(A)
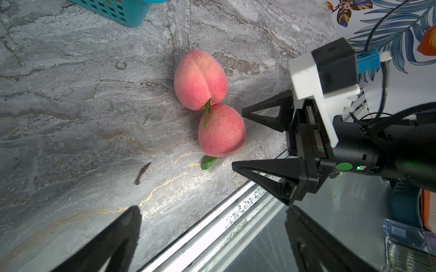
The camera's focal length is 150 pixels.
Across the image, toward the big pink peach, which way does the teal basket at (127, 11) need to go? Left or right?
right
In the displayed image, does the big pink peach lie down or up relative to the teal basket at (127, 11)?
down
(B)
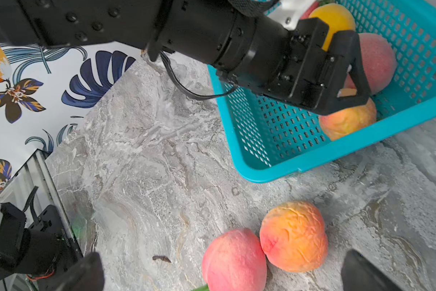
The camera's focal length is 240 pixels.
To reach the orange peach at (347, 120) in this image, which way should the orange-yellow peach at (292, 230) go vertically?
up
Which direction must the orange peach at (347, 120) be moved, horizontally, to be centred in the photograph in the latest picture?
left
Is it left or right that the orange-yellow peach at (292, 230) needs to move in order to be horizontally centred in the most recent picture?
left
